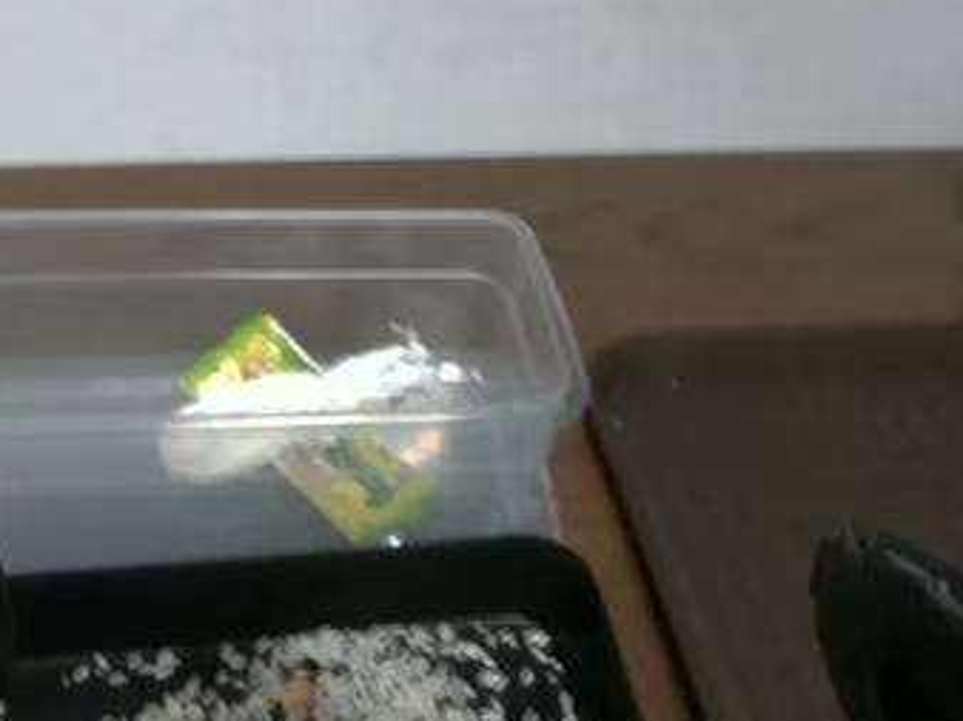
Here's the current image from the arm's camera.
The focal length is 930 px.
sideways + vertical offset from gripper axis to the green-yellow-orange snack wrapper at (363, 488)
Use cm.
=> Left by 1.5 cm, down by 15.5 cm
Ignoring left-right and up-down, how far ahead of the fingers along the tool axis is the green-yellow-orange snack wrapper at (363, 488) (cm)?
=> 19.6 cm
